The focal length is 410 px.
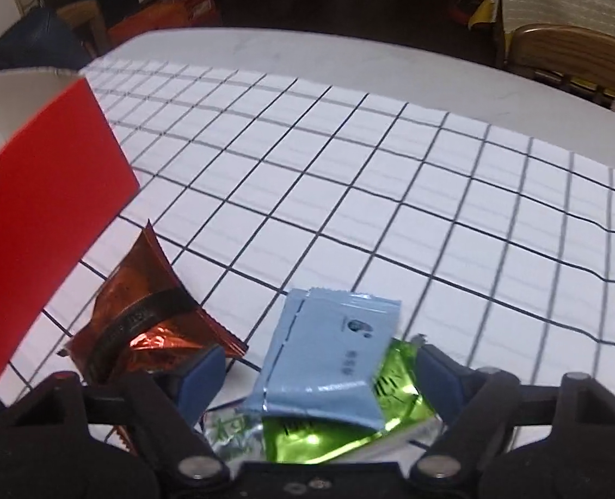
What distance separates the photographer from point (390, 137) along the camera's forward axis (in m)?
0.30

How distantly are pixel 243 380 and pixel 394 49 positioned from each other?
1.232ft

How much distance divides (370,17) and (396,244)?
2.40m

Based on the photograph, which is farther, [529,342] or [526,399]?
[529,342]

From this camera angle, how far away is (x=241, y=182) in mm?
291

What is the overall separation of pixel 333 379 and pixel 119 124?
34.6 centimetres

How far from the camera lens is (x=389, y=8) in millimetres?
2226

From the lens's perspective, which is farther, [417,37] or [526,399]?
[417,37]

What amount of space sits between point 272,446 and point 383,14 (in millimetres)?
2576

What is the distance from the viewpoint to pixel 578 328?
0.19m

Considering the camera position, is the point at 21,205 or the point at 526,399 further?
the point at 21,205

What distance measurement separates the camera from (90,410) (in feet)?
0.24

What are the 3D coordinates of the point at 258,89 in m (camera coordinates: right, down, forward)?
(-0.048, -0.155, 0.371)

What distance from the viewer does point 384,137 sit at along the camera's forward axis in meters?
0.30

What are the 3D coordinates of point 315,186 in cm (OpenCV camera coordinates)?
(0.6, -4.4, 28.0)

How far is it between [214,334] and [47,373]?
13.6 centimetres

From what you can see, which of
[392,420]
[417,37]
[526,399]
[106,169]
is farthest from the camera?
[417,37]

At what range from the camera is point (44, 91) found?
0.26m

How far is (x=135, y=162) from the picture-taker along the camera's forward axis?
325 mm

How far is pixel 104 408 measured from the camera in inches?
2.97

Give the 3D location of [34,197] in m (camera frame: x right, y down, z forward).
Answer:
(-0.172, -0.034, 0.211)

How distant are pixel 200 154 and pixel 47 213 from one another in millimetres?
135

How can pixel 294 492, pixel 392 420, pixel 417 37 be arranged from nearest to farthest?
pixel 294 492
pixel 392 420
pixel 417 37
